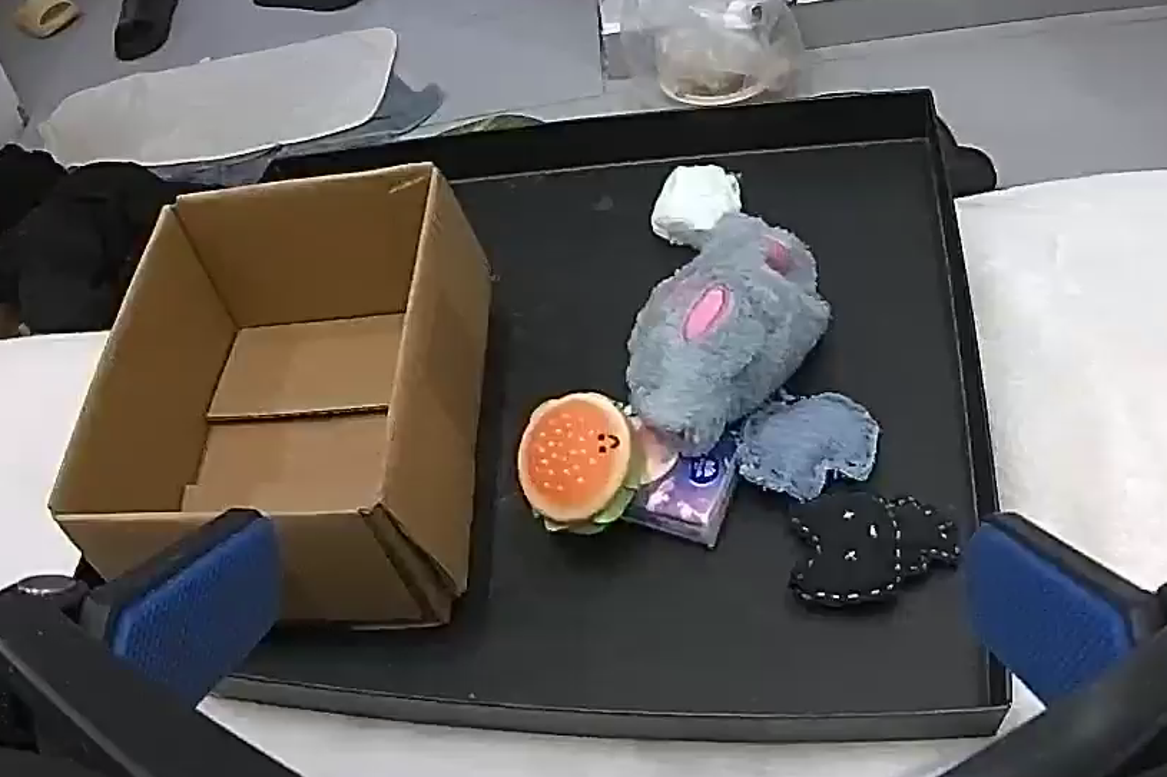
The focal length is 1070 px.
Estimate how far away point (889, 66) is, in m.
1.379
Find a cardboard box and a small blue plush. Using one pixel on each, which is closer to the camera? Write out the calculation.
Cardboard box: at (292, 355), depth ≈ 52.3 cm
Small blue plush: at (722, 329), depth ≈ 41.3 cm
Depths: 41.3 < 52.3
Closer to the camera: small blue plush
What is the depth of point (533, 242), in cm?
56.5
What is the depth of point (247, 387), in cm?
51.0
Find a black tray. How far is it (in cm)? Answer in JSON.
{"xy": [635, 633], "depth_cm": 39.6}
